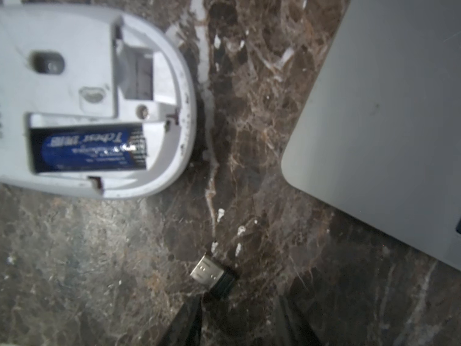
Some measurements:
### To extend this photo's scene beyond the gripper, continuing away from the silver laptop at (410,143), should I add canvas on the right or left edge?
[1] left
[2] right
1

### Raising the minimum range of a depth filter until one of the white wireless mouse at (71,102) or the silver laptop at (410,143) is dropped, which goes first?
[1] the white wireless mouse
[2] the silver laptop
1

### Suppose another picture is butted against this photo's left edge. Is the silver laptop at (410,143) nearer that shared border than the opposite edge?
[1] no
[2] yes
1

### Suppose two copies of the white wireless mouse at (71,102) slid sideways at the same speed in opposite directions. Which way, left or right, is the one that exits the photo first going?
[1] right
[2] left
2

